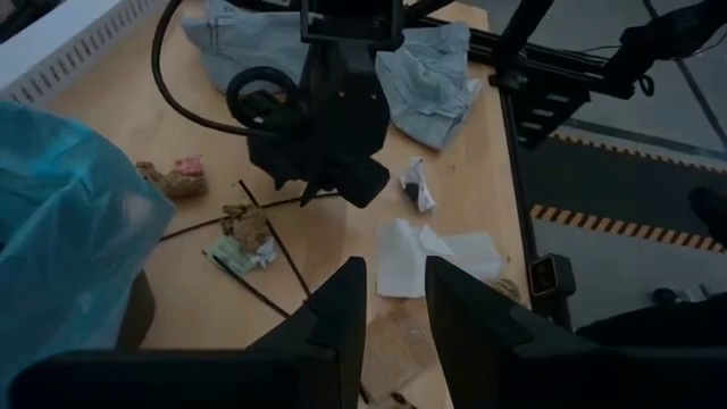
Measured at the fingertips, my distance to the pale blue bag at 84,215 is 17.3cm.
